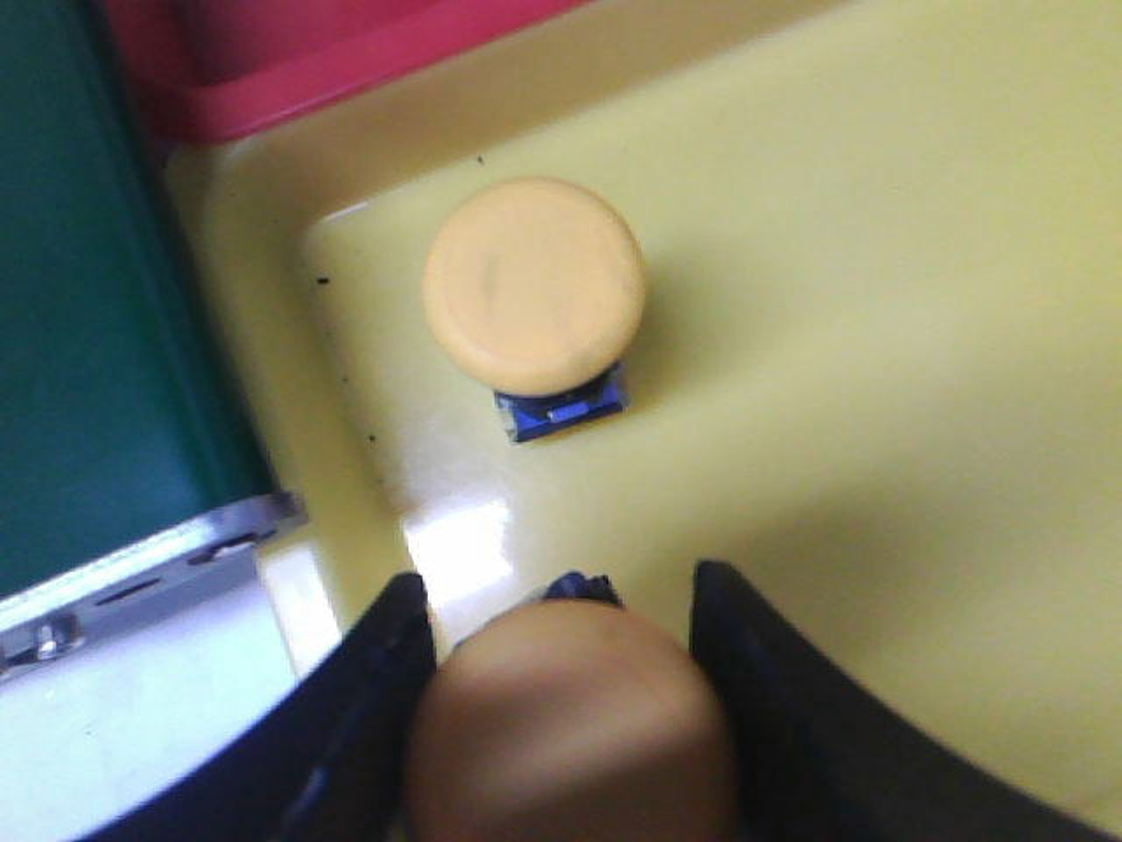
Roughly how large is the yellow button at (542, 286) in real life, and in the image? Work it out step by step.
Real size ≈ 3.6 cm
Opposite edges: (423, 286), (644, 286)
Size in the image = 644 - 423 = 221 px
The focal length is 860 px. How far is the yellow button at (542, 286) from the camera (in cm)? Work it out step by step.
Distance from the camera = focal length · real size / size in the image = 860 · 3.6 / 221 = 14.0 cm
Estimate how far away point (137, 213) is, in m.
0.161
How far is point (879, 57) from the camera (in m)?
0.228
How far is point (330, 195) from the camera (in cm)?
21.8
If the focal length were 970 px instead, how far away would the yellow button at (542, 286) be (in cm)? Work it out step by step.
Distance from the camera = focal length · real size / size in the image = 970 · 3.6 / 221 = 15.8 cm
